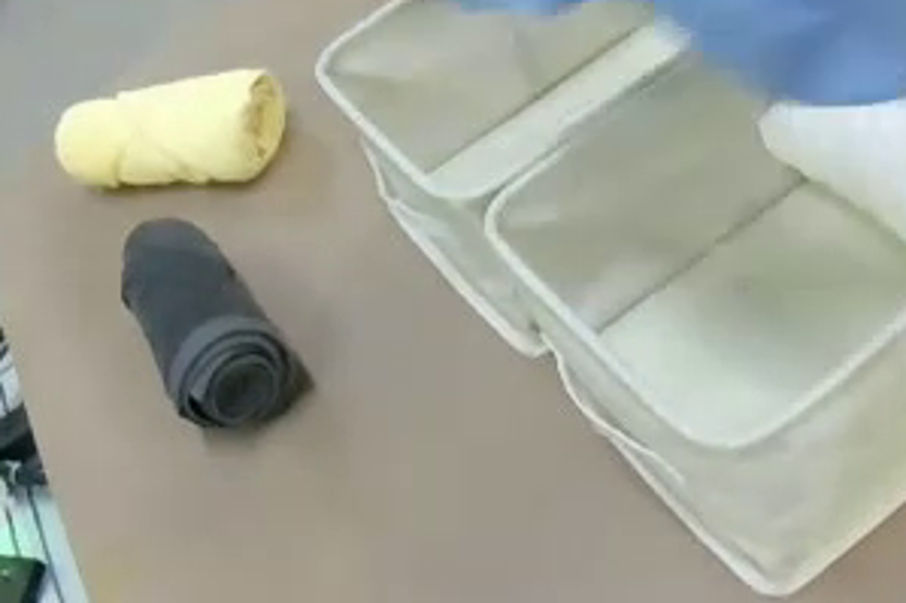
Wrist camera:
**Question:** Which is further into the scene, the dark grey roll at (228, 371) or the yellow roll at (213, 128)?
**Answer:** The yellow roll

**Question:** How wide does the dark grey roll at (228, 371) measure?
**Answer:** 7.7 cm

